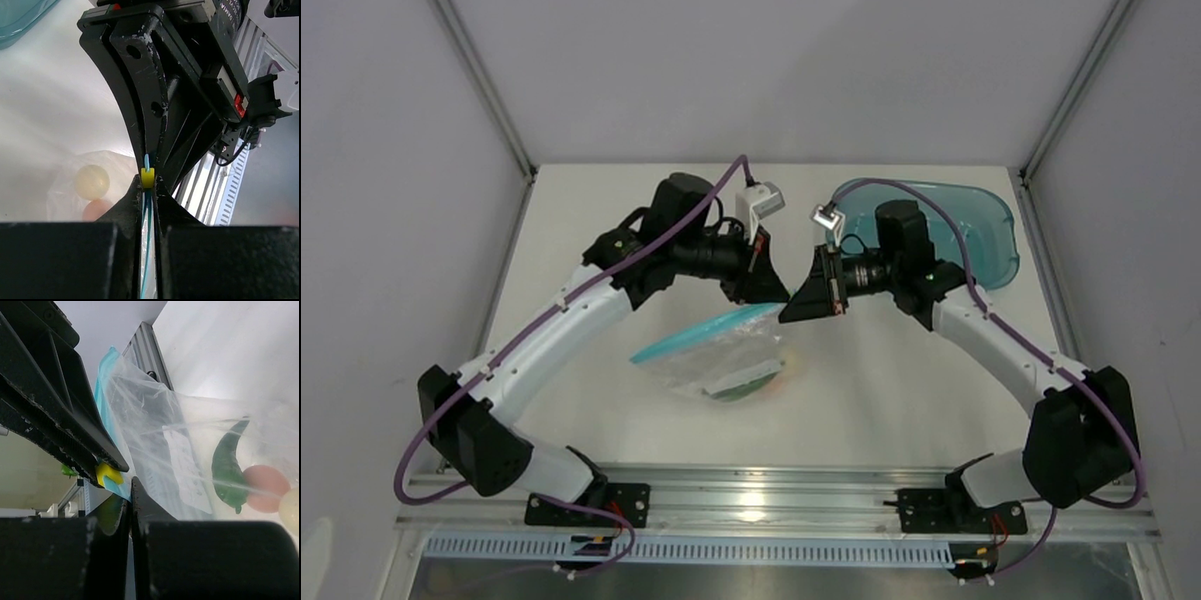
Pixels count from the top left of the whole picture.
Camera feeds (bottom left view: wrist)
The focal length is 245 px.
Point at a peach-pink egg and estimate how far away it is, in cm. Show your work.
Location: (266, 487)
Endpoints: (264, 465), (271, 513)
Apparent size = sqrt((271 - 264)**2 + (513 - 465)**2) = 49 px
Actual size ~ 6.5 cm
Depth = focal length * actual size / apparent size = 245 * 6.5 / 49 = 32.5 cm
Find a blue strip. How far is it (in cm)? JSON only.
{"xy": [120, 489], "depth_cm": 11.8}
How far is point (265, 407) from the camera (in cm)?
34.4
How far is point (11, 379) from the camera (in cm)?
10.1
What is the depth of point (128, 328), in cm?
72.2
